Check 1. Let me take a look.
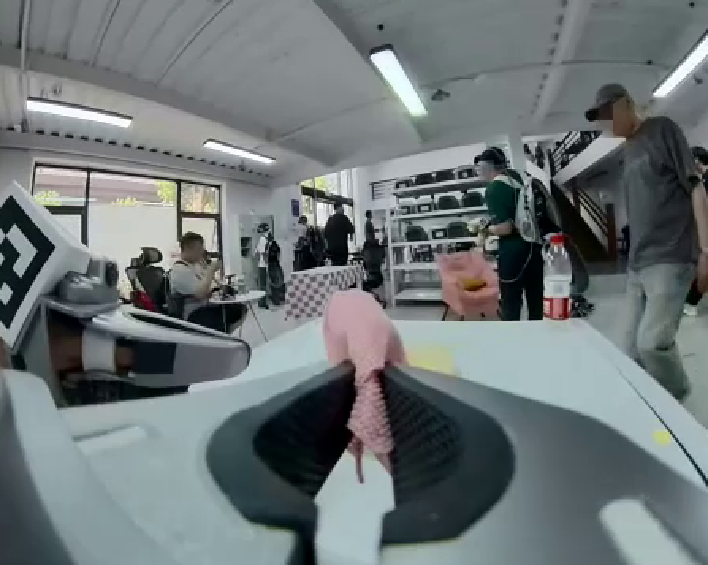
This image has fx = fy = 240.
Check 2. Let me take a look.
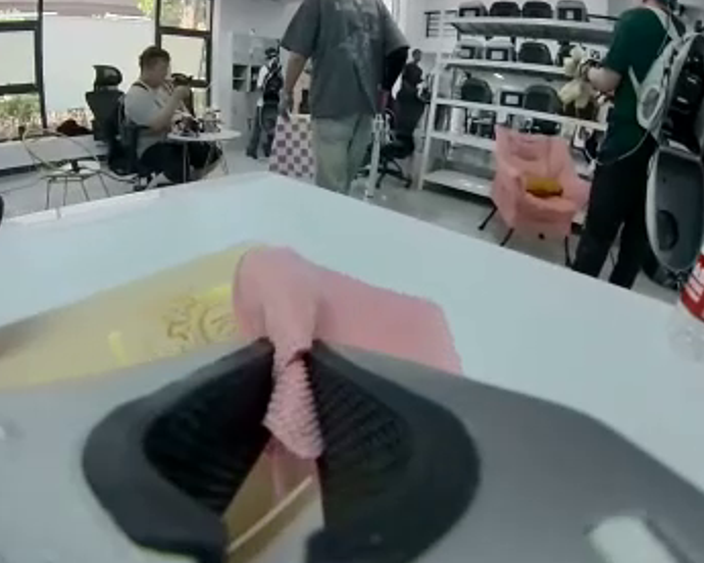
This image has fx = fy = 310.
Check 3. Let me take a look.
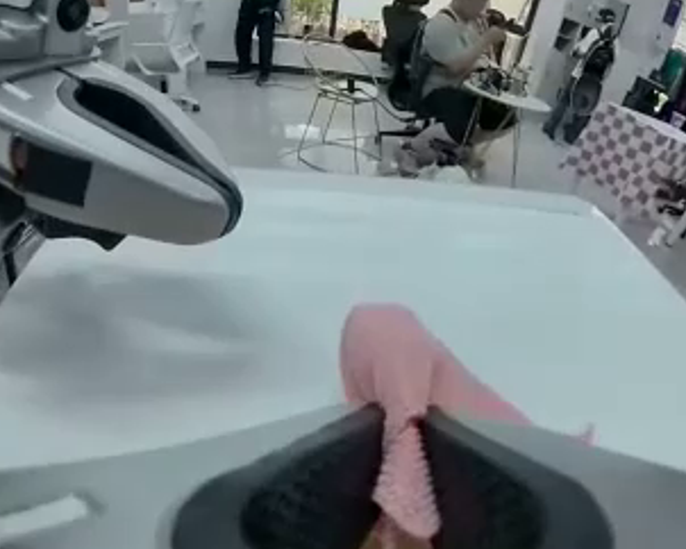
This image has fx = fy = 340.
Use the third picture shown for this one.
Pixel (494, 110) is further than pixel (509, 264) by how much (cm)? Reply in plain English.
The camera's distance to pixel (494, 110) is greater than its distance to pixel (509, 264) by 155 cm.
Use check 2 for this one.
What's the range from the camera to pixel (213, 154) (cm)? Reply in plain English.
Relative to the camera, pixel (213, 154) sits at a depth of 209 cm.
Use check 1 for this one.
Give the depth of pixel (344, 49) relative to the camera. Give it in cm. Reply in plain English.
The distance from the camera to pixel (344, 49) is 163 cm.
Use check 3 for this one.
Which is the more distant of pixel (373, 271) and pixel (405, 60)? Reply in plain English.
Comparing pixel (373, 271) with pixel (405, 60), the object at greater depth is pixel (405, 60).
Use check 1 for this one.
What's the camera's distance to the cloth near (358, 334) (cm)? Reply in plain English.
Seen from the camera, the cloth near (358, 334) lies at a depth of 12 cm.
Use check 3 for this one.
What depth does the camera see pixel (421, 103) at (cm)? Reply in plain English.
The depth at pixel (421, 103) is 206 cm.
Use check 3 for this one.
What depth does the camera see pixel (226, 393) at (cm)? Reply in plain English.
Relative to the camera, pixel (226, 393) sits at a depth of 20 cm.
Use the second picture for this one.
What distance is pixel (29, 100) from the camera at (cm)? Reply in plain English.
Pixel (29, 100) appears at a camera distance of 207 cm.
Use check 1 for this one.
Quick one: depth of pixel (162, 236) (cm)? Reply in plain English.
Pixel (162, 236) sits 368 cm from the camera.
